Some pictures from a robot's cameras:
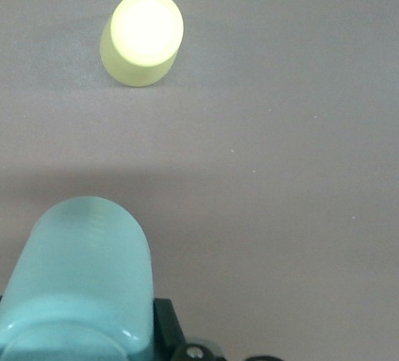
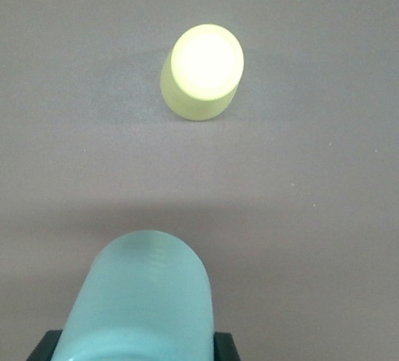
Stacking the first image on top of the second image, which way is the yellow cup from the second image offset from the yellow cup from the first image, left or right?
right

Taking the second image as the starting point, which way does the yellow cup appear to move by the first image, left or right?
left

